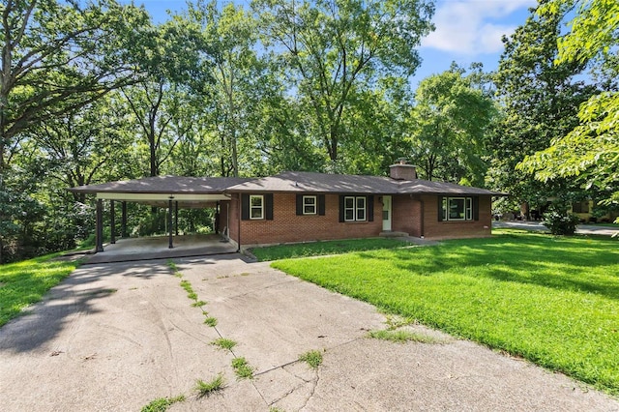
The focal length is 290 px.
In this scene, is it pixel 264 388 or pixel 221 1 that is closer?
pixel 264 388

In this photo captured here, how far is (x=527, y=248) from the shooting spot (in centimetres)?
1118

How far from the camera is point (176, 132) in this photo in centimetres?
2556

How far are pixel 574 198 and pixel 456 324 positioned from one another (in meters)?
16.7

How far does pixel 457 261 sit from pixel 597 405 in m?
6.39

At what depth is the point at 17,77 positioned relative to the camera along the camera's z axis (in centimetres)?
1391

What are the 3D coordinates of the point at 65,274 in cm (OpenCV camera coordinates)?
(-673, 188, 812)

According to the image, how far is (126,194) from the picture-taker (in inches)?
448

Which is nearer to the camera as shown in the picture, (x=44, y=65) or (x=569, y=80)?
(x=44, y=65)

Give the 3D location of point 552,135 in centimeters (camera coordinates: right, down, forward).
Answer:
(1373, -396, 1662)

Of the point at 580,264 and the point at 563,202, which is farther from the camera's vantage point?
the point at 563,202

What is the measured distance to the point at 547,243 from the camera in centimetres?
1259

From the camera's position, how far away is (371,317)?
184 inches

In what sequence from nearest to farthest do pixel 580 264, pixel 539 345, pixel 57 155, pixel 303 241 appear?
pixel 539 345
pixel 580 264
pixel 303 241
pixel 57 155

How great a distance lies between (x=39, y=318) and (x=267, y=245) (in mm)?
7934

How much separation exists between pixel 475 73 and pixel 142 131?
32.9 m

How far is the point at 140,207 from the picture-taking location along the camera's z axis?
2317 cm

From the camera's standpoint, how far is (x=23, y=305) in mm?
5527

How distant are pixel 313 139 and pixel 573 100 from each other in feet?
53.6

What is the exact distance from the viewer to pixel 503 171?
1847 cm

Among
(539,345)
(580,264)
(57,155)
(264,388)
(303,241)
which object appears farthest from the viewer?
(57,155)

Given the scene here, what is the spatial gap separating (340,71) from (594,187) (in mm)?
17815

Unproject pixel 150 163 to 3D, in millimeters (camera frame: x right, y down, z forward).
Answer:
(-12707, -3360, 23531)
